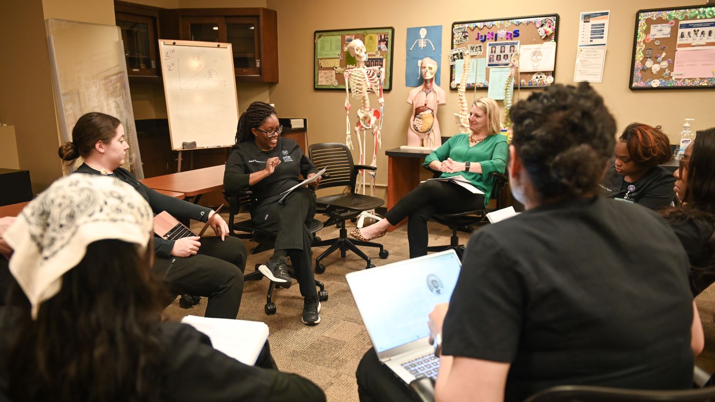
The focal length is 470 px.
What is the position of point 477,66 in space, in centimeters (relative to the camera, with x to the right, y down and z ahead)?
(112, -126, 436)

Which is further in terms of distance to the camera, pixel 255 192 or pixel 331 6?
pixel 331 6

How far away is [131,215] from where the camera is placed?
0.75 meters

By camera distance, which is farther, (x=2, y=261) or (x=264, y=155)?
(x=264, y=155)

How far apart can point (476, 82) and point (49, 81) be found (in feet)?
12.3

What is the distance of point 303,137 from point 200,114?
1143mm

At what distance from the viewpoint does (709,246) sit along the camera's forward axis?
173cm

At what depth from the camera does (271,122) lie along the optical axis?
112 inches

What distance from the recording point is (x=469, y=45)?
4.38 meters

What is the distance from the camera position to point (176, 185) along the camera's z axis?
9.66 ft

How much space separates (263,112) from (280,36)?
2.81 meters

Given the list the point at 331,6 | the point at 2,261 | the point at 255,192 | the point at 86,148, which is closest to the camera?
the point at 2,261

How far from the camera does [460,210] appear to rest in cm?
313

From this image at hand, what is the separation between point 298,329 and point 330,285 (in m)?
0.63

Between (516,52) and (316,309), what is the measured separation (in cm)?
301

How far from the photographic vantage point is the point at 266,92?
5496mm

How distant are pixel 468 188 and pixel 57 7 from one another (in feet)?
12.2

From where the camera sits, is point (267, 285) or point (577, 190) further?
point (267, 285)

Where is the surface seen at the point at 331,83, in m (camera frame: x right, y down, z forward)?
(-0.28, -1.29, 5.12)

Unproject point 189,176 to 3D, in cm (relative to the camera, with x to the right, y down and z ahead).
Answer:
(-118, -17, 329)

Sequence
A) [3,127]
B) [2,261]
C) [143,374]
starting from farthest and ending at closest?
[3,127], [2,261], [143,374]

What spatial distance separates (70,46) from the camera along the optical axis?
3963 mm

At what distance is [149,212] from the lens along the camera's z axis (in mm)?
822
